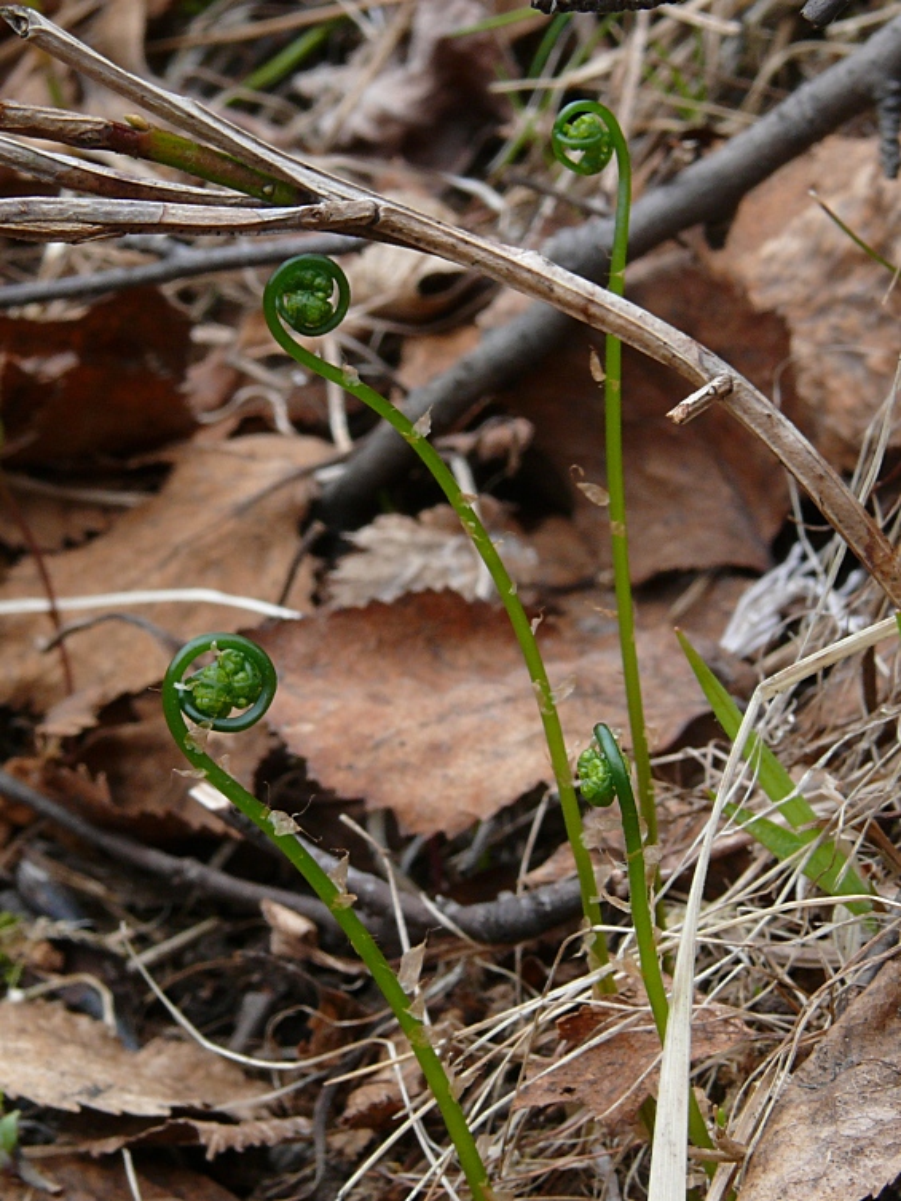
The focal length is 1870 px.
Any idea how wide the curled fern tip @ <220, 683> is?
0.6 in
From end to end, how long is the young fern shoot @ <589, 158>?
4.3 in
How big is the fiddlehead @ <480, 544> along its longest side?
4.4 in
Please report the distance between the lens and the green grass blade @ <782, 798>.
11.6 in
